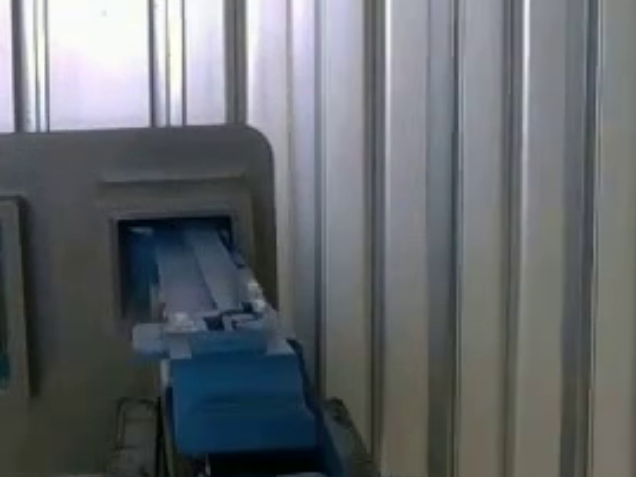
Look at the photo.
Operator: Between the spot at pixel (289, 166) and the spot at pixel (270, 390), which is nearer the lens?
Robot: spot at pixel (270, 390)
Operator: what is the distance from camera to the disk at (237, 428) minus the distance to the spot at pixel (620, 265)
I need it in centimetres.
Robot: -17.2
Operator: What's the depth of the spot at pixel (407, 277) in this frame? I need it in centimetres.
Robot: 28.2
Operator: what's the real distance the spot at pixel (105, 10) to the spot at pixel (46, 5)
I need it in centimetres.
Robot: 1.7
